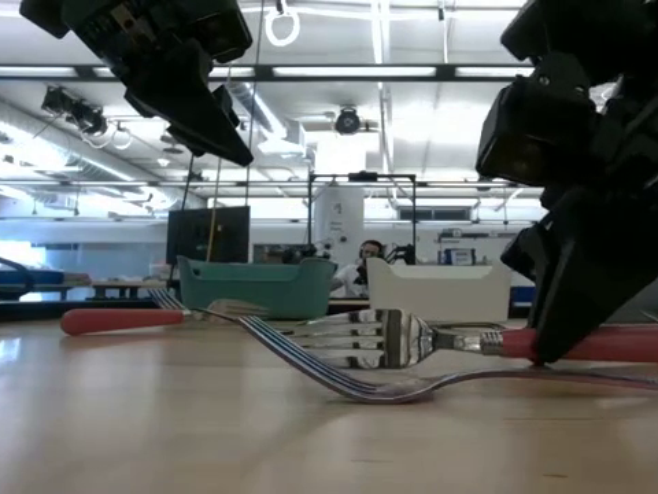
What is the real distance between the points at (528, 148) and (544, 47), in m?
0.07
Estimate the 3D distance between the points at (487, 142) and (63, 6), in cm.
25.5
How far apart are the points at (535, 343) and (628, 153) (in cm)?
11.1
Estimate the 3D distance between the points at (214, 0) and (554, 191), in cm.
29.0
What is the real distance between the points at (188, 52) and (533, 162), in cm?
24.9
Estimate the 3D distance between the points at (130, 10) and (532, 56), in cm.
24.9
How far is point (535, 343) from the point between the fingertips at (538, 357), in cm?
0.9
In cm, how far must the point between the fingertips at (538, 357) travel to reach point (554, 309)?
2.6
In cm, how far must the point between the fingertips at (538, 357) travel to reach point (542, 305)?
2.9
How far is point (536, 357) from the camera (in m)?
0.23
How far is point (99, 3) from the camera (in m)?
0.26
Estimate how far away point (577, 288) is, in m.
0.21
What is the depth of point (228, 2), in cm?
34.3
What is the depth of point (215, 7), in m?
0.34
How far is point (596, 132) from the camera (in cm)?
23.2
